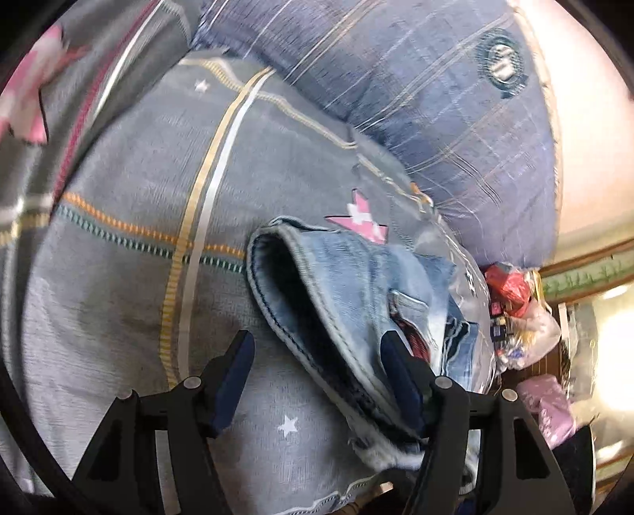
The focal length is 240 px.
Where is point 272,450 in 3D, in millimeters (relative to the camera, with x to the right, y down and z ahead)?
(-29, 119, 128)

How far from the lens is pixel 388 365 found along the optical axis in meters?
0.101

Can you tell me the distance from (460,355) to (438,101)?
16.82 inches

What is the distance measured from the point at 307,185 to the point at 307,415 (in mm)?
191

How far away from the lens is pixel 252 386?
0.444 feet

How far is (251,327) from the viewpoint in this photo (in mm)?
146

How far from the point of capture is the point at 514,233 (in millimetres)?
653

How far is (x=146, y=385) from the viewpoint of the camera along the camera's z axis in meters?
0.094

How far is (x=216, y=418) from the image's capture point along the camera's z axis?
6.3 centimetres

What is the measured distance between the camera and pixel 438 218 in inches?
19.08

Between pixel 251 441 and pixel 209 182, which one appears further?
pixel 209 182

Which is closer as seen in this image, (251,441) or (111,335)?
(111,335)

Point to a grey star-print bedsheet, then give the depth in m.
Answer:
(131,277), 0.105 m

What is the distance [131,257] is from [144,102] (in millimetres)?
135

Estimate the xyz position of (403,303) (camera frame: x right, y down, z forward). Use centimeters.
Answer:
(6.6, 2.4, 17.5)

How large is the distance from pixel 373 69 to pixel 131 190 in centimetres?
33.7

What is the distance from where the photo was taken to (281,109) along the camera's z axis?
229 millimetres
